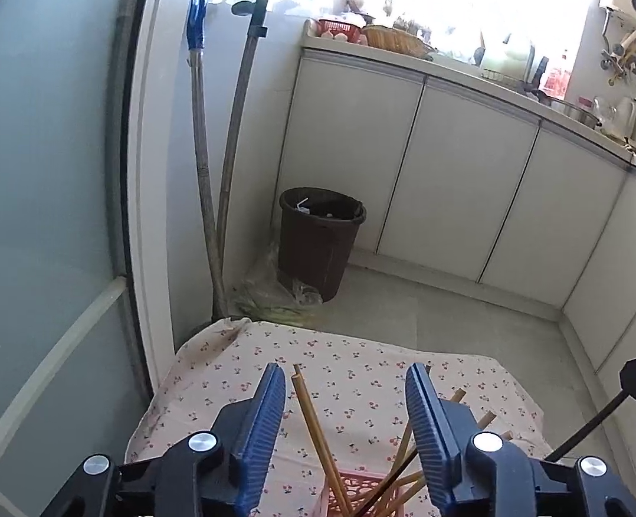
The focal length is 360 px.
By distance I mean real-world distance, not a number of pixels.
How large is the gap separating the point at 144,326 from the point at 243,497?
38.2cm

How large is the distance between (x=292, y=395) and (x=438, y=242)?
0.902 metres

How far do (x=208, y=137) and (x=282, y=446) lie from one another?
569 mm

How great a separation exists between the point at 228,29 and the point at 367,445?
0.738 metres

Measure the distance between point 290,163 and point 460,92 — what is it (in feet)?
1.978

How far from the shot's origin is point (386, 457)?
41.4 cm

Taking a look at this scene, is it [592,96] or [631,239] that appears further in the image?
[592,96]

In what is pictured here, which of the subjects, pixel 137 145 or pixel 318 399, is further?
pixel 318 399

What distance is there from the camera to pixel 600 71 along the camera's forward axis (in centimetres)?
116.8

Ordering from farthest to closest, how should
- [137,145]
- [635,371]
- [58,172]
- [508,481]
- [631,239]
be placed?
[631,239], [137,145], [58,172], [635,371], [508,481]

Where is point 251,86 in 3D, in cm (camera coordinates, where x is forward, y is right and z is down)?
(78.8, -16.4, -40.9)

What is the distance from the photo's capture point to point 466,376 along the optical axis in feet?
1.852

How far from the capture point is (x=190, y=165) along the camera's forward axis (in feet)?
2.036

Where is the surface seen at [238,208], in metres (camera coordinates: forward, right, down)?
(0.960, -0.215, -0.135)

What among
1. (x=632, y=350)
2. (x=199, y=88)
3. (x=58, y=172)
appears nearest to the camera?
(x=58, y=172)

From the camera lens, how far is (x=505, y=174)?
1.056 meters

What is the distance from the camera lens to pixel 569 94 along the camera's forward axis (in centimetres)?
127.4

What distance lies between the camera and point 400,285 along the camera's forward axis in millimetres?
1306

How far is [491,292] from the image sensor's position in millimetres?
1265

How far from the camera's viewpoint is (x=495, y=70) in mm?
1265

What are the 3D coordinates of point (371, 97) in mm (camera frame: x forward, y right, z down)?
(1051, 160, -506)

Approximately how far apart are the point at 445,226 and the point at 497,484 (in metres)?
1.209

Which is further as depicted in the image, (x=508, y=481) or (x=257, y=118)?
(x=257, y=118)
